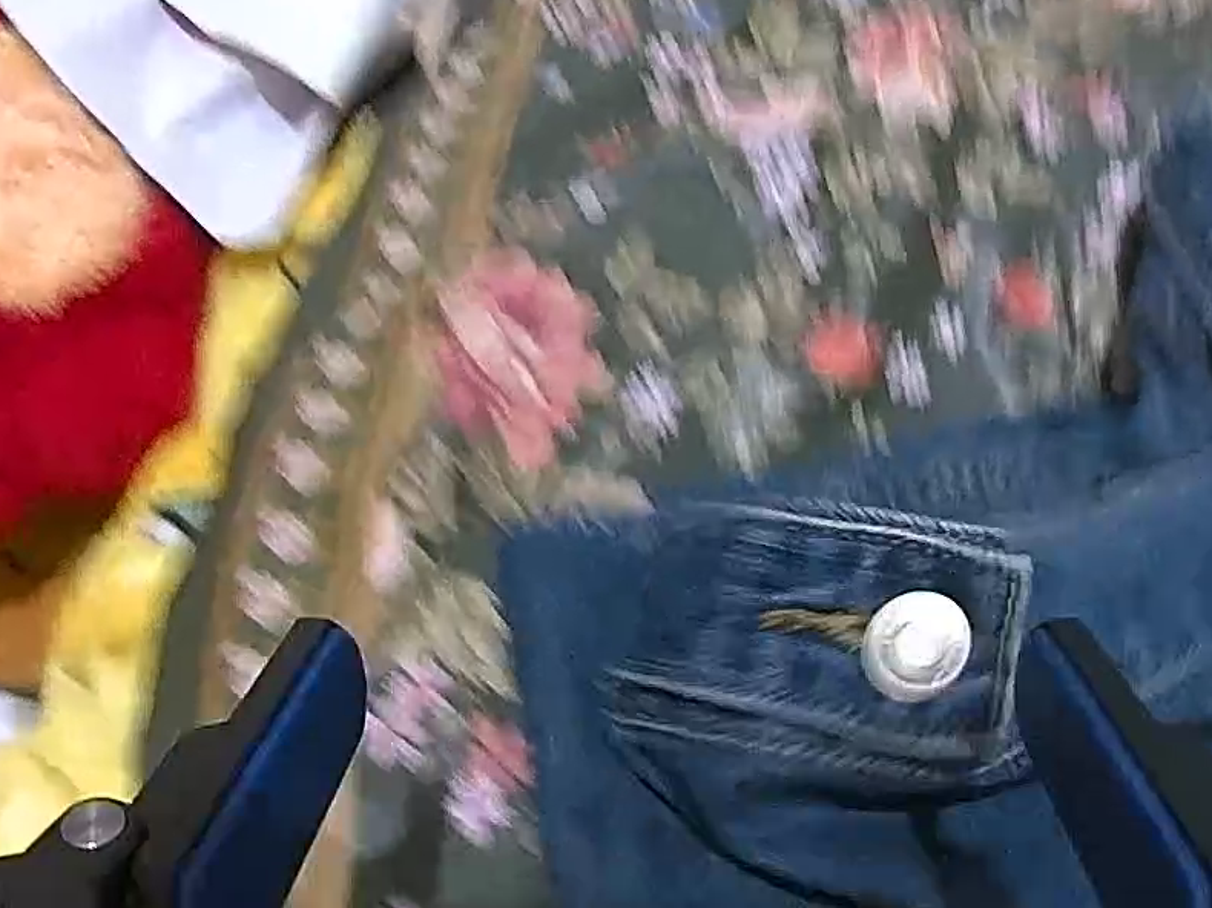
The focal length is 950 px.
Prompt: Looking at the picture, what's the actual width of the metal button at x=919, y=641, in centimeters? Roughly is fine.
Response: Around 2 cm

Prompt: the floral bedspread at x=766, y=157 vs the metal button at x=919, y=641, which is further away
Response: The floral bedspread

